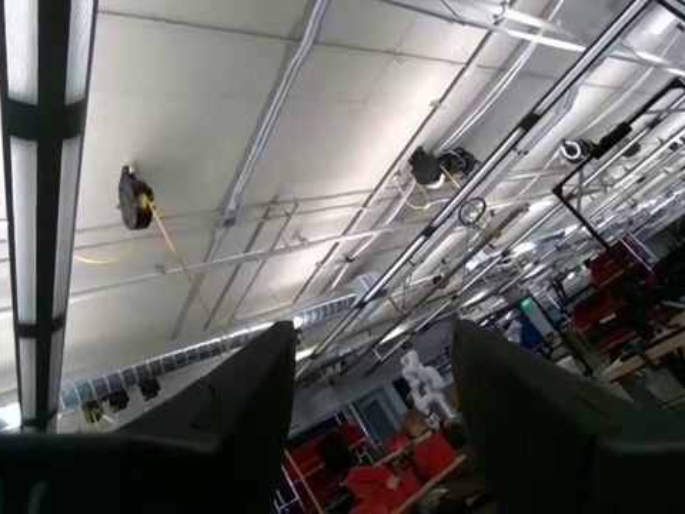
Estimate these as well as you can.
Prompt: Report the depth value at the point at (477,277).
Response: 5168 millimetres

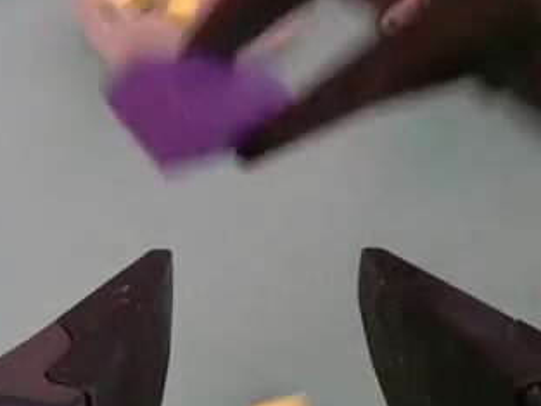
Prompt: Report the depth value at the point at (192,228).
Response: 383 millimetres

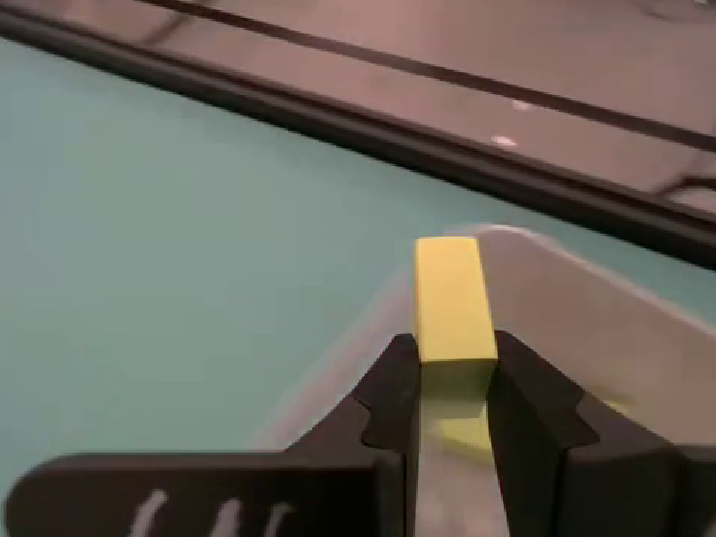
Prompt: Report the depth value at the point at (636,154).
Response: 1340 millimetres

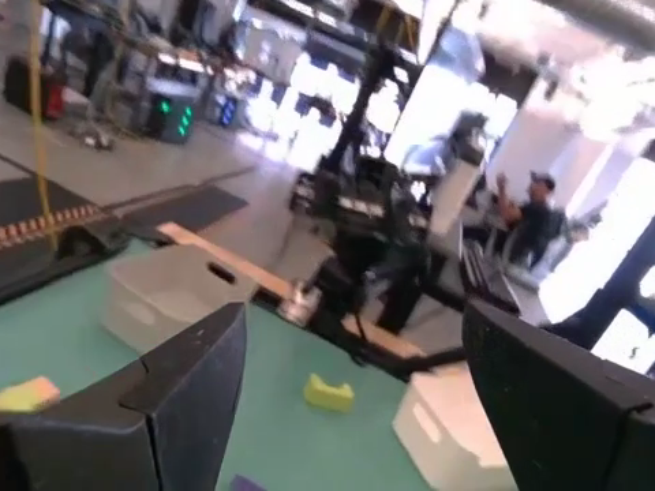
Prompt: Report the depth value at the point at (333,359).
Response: 720 millimetres

